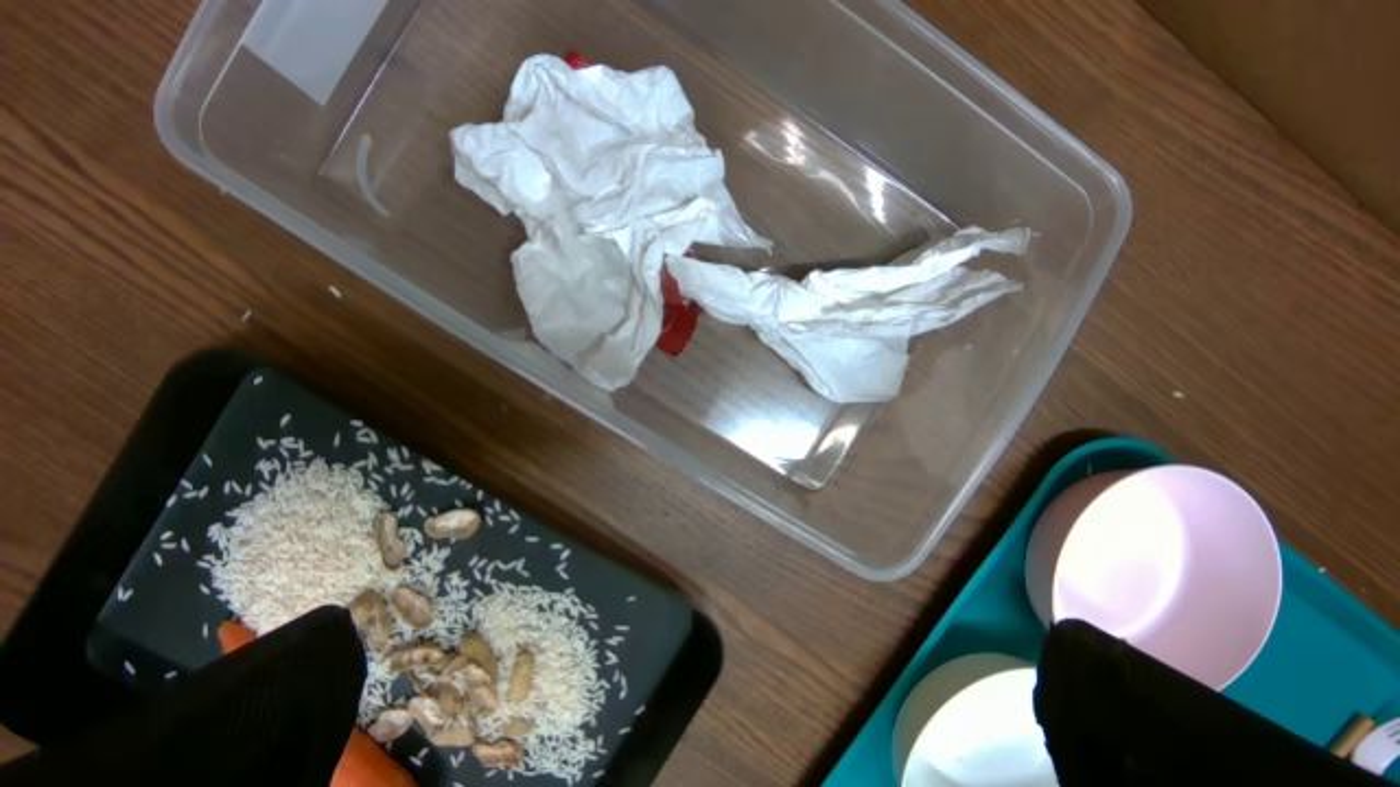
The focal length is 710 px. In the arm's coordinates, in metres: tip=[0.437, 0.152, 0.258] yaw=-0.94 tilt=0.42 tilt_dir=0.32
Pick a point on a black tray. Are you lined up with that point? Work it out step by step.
Black tray: pixel (119, 611)
Going straight down, the gripper lands at: (632, 440)
Gap right in the image ≈ -0.238 m
Gap up in the image ≈ -0.083 m
Image right, in the arm's axes = (cos(yaw), sin(yaw)) = (cos(-0.94), sin(-0.94)) = (0.590, -0.808)
Image up, in the arm's axes = (-sin(yaw), cos(yaw)) = (0.808, 0.590)
Move = gap right × image right + gap up × image up = -0.238 × (0.590, -0.808) + (-0.083) × (0.808, 0.590) = (-0.207, 0.143) m
Goal = tip + move = (0.437, 0.152) + (-0.207, 0.143) = (0.230, 0.295) m
Length of the move = √((-0.207)² + 0.143²) = 0.252 m
Lined up (within 0.02 m)? 0.252 ≥ 0.02, so no
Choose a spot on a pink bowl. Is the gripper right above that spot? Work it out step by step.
Pink bowl: pixel (1153, 565)
Going straight down, the gripper lands at: (632, 440)
Gap right in the image ≈ 0.283 m
Gap up in the image ≈ -0.069 m
Image right, in the arm's axes = (cos(yaw), sin(yaw)) = (cos(-0.94), sin(-0.94)) = (0.590, -0.808)
Image up, in the arm's axes = (-sin(yaw), cos(yaw)) = (0.808, 0.590)
Move = gap right × image right + gap up × image up = 0.283 × (0.590, -0.808) + (-0.069) × (0.808, 0.590) = (0.111, -0.269) m
Goal = tip + move = (0.437, 0.152) + (0.111, -0.269) = (0.548, -0.117) m
Length of the move = √(0.111² + (-0.269)²) = 0.291 m
Lined up (within 0.02 m)? 0.291 ≥ 0.02, so no
